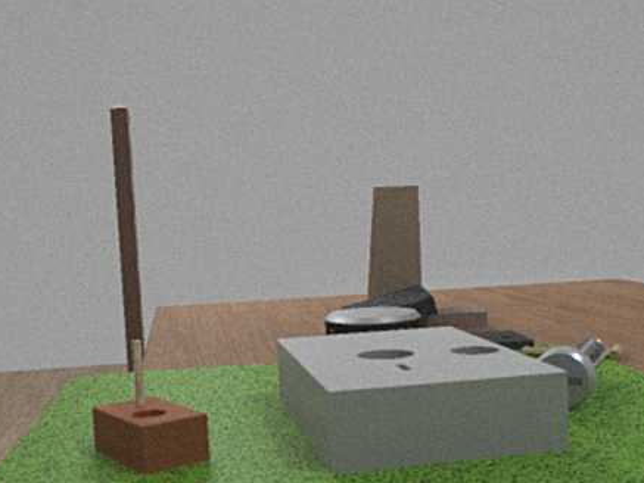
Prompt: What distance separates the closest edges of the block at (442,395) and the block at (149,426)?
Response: About 57 millimeters

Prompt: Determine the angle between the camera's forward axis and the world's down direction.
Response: About 88 degrees

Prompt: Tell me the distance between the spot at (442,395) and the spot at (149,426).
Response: About 149 millimeters

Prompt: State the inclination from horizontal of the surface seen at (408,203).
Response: About 90 degrees

